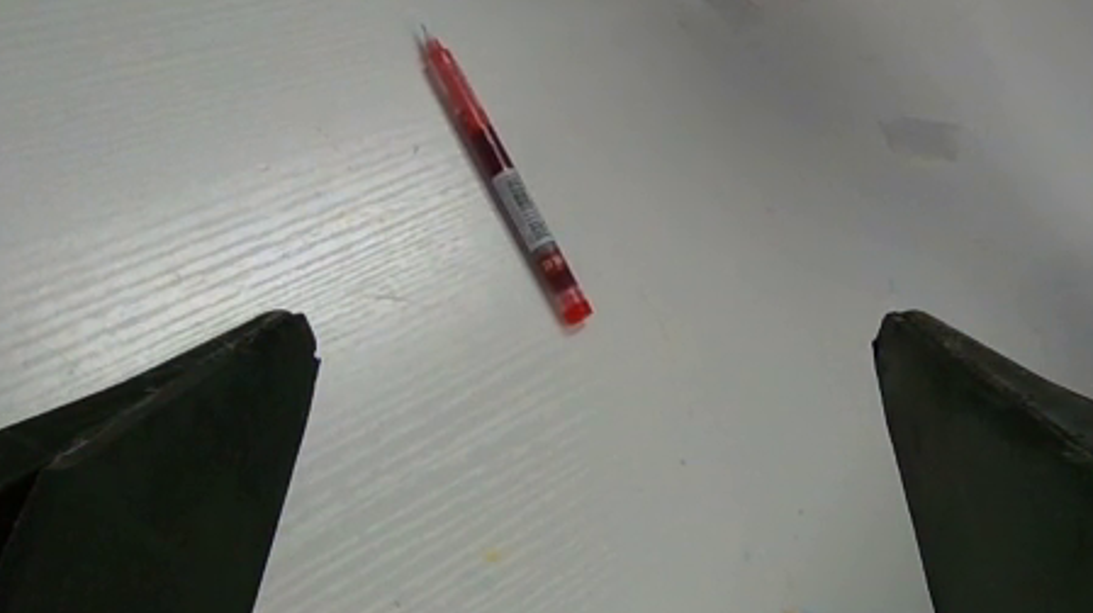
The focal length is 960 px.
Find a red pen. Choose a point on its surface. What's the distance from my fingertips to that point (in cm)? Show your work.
Where the fingertips would meet: pixel (592, 329), depth ≈ 14.9 cm
Red pen: pixel (485, 144), depth ≈ 33.6 cm
Forward = object depth - fingertip depth = 33.6 - 14.9 = 18.7 cm
Right of the fingertips ≈ -4.5 cm
Down from the fingertips ≈ -4.5 cm
Straight-line distance = sqrt(forward^2 + right^2 + down^2) = sqrt(18.7^2 + (-4.5)^2 + (-4.5)^2) = 19.8 cm
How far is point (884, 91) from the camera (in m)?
0.467
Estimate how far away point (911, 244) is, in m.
0.427
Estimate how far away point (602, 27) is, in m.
0.396
